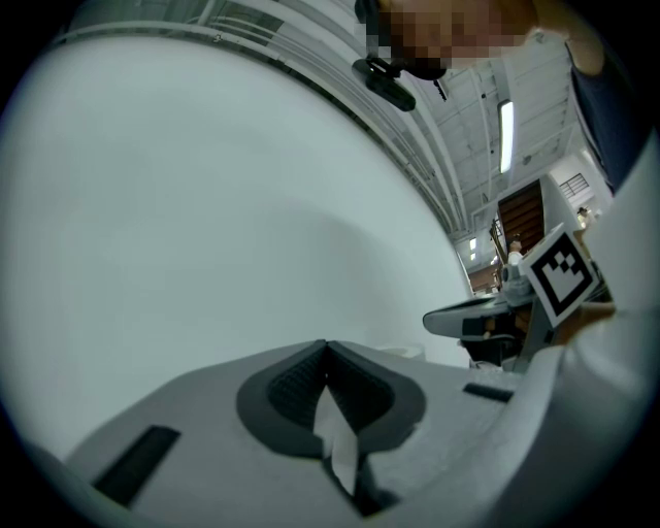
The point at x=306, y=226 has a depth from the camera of 19.4 cm.
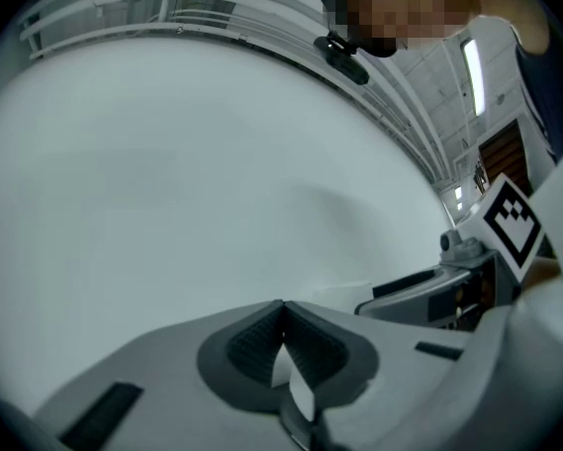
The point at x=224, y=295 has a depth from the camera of 14.0 cm.
